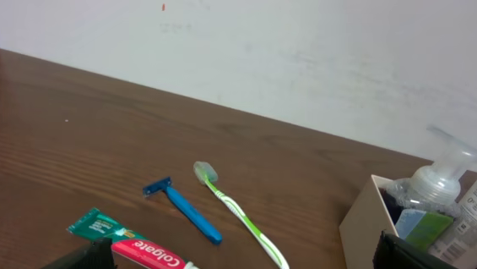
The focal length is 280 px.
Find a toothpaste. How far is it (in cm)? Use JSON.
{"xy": [95, 227], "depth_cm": 26.9}
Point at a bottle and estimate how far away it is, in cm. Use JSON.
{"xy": [474, 238], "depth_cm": 28.3}
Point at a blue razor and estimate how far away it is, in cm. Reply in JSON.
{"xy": [163, 185], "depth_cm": 34.4}
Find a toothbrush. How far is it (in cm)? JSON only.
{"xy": [206, 173], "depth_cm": 37.8}
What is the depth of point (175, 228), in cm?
30.5
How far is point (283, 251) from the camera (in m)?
0.315
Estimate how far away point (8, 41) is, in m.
0.595
